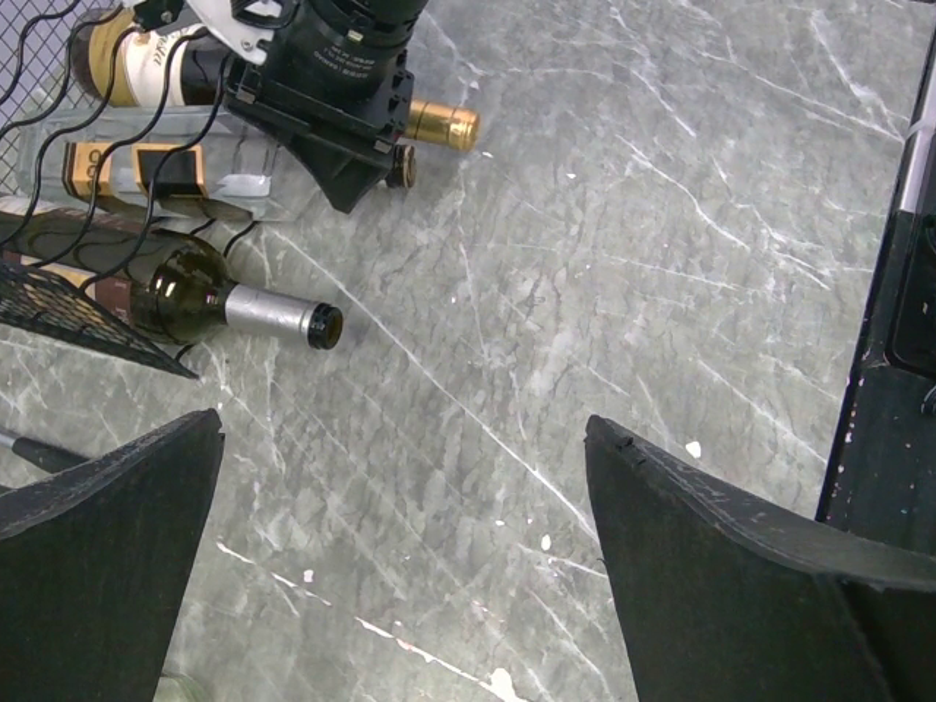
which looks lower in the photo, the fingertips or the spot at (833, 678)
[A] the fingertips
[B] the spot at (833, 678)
B
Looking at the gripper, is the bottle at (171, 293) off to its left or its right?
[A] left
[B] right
A
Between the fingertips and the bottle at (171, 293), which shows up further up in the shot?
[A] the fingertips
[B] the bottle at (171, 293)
B
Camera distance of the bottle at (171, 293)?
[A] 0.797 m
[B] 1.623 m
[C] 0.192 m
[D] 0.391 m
D
